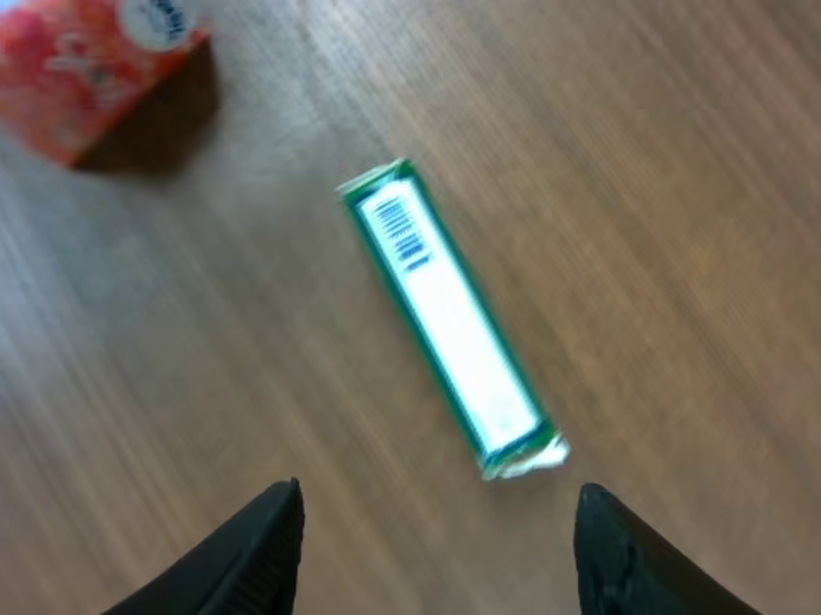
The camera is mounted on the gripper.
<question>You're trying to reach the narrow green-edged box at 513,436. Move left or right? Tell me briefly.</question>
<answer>Should be right.</answer>
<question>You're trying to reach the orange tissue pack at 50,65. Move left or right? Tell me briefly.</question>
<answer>Should be left.</answer>
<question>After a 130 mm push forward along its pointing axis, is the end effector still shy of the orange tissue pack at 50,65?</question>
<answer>Nope</answer>
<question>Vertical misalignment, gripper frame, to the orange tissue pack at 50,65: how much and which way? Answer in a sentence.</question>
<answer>Shift 68 mm up to line up.</answer>
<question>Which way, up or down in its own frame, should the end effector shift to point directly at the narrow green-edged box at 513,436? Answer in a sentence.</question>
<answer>Move the gripper down.</answer>
